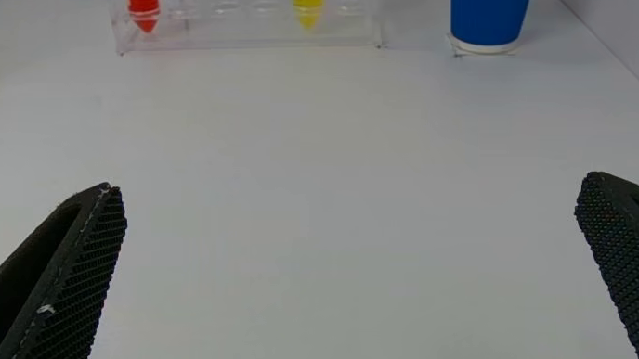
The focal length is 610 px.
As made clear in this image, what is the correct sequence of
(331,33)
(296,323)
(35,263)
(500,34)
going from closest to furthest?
1. (35,263)
2. (296,323)
3. (500,34)
4. (331,33)

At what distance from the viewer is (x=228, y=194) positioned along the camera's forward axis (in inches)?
14.55

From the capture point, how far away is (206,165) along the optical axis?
0.397m

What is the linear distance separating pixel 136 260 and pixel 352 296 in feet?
0.389

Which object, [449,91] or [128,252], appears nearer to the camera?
[128,252]

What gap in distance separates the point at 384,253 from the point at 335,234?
0.031 meters

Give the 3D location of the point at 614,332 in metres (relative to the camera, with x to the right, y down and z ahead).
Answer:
(0.136, 0.071, 0.277)

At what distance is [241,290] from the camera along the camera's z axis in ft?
0.992

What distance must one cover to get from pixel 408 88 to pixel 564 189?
15.9cm

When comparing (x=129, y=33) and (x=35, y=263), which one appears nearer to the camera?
(x=35, y=263)

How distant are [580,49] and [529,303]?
329 mm

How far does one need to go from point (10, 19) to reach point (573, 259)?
1.931ft

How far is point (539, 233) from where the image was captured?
33.7 cm

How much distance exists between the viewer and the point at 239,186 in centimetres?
37.7

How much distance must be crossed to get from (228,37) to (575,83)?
29.9cm

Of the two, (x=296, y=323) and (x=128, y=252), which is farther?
(x=128, y=252)

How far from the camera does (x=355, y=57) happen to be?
534mm

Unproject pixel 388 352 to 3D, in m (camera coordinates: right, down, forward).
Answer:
(0.031, 0.078, 0.269)

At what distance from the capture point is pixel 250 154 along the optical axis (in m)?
0.408

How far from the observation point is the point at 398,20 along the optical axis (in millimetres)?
602

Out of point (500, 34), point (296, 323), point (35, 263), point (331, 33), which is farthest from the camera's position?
point (331, 33)

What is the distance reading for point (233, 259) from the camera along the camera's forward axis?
1.053 ft

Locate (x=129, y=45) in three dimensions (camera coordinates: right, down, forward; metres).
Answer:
(-0.173, -0.120, 0.553)
